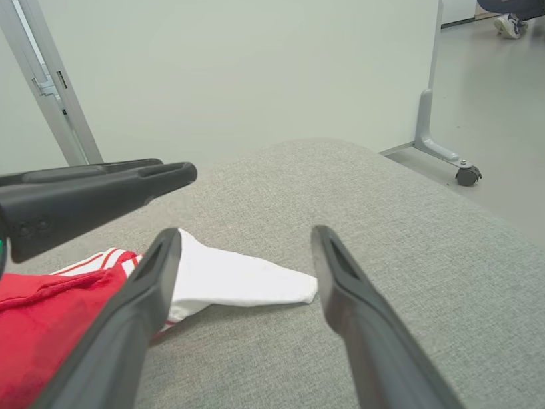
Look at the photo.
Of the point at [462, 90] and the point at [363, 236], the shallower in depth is the point at [363, 236].
